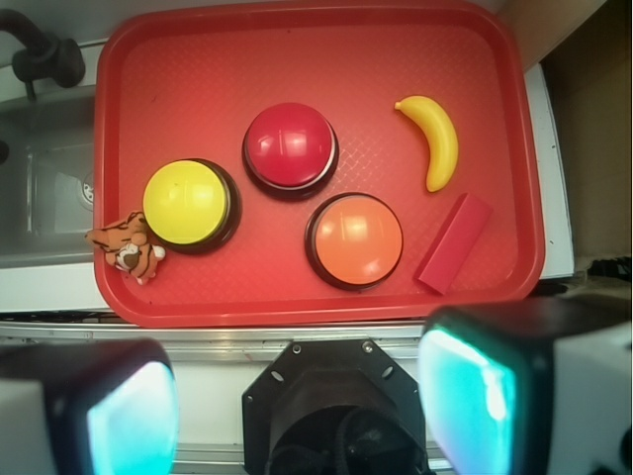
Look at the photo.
Query: Depth to the point at (534,250), please. Use a full sentence.
Result: The scene depth at the point at (534,250) is 28.6 centimetres.
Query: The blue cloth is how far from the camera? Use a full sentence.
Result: I can't see the blue cloth here.
Query: camera to the plush tiger distance pls
Use a full sentence.
Result: The distance from the camera to the plush tiger comes out to 27.9 centimetres.
Query: what depth is the point at (377,70) at
Use a full sentence.
Result: The distance between the lens and the point at (377,70) is 30.9 centimetres.
